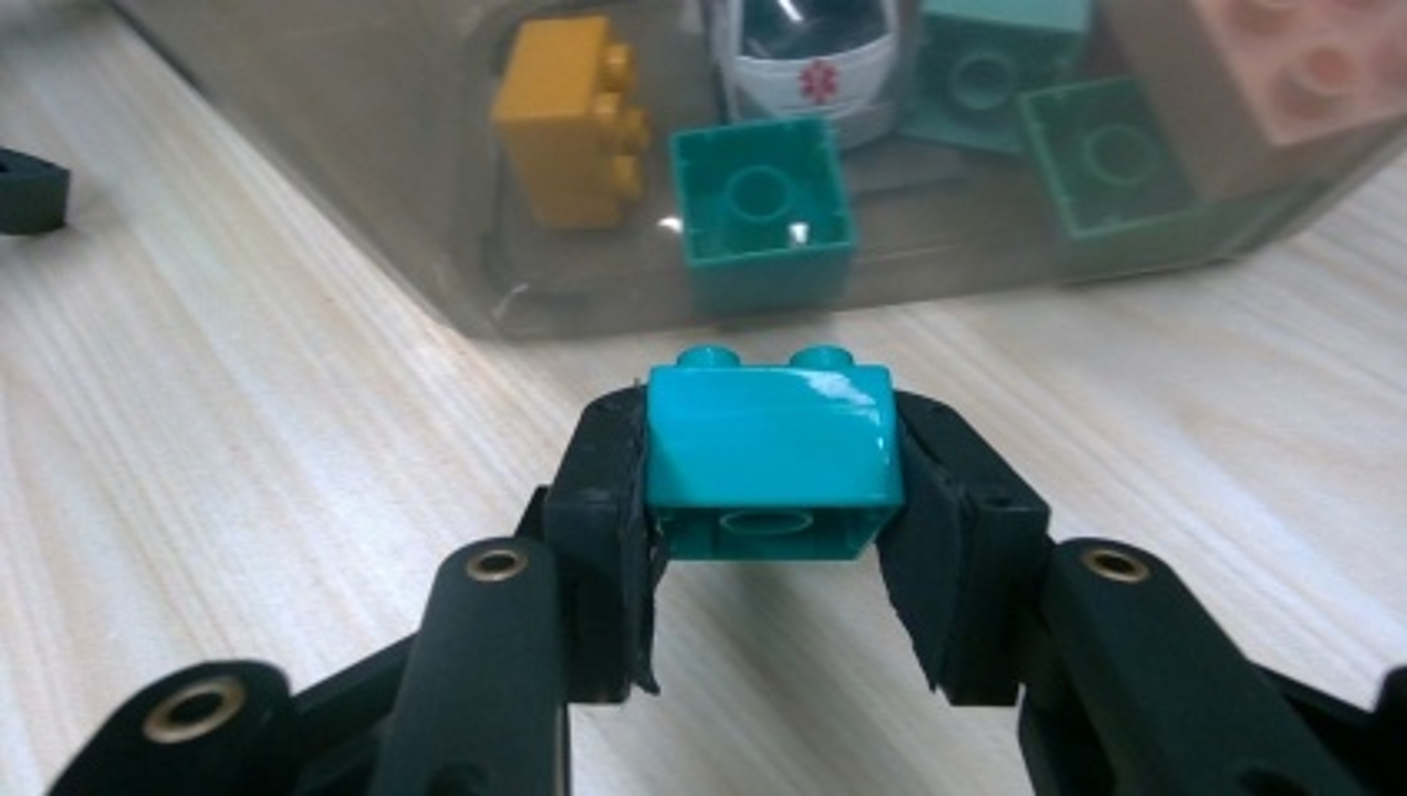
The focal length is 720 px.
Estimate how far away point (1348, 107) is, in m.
0.114
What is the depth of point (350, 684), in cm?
6.4
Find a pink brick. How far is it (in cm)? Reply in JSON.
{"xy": [1282, 67], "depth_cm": 11.3}
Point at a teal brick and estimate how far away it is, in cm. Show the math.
Pixel: (771, 442)
Edge pixels: (648, 452), (897, 452)
Size in pixels = 897 - 648 = 249 px
True size ≈ 2.9 cm
Depth = focal length × true size / size in pixels = 720 × 2.9 / 249 = 8.4 cm
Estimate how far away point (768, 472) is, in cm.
8.3
